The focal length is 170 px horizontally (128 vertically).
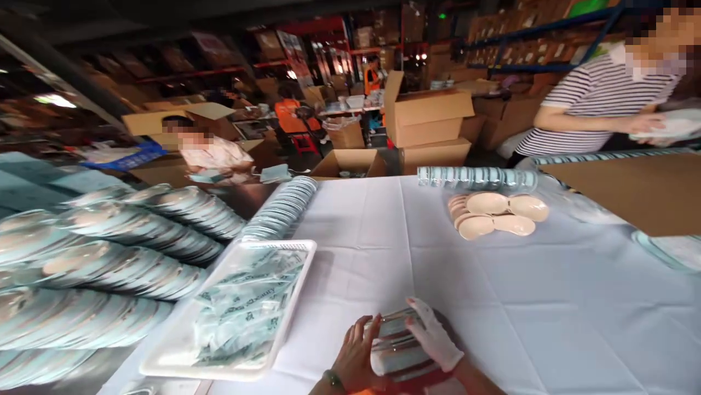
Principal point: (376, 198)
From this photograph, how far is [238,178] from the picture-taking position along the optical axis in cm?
166.0

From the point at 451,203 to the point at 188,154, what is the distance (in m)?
2.01

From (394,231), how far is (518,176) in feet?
2.23

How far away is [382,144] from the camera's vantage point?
3266 millimetres

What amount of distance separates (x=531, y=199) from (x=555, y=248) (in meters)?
0.30

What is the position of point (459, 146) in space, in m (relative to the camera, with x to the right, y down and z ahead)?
(0.846, -0.704, 1.766)

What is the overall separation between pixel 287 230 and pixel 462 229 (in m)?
0.79

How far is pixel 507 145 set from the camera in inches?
86.45

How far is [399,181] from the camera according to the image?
1.05 metres

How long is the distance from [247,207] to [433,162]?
2086 millimetres

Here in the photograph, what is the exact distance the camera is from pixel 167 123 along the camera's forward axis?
1140 mm

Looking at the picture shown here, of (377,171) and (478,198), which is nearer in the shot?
(478,198)

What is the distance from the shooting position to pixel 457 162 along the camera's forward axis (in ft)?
6.27

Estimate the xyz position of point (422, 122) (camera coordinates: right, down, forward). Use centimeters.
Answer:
(39.3, -85.9, 148.2)

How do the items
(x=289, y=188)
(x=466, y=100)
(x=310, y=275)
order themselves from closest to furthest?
(x=310, y=275)
(x=289, y=188)
(x=466, y=100)

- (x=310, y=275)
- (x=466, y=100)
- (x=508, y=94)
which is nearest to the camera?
(x=310, y=275)

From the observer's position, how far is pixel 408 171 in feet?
6.87

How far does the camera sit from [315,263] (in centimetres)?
67.3

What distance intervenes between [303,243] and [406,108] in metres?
1.53

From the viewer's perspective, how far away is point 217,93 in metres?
3.15

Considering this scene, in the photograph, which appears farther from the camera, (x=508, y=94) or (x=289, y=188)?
(x=508, y=94)

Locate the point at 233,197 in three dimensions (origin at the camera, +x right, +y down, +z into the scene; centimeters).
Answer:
(-139.0, -1.8, 169.3)
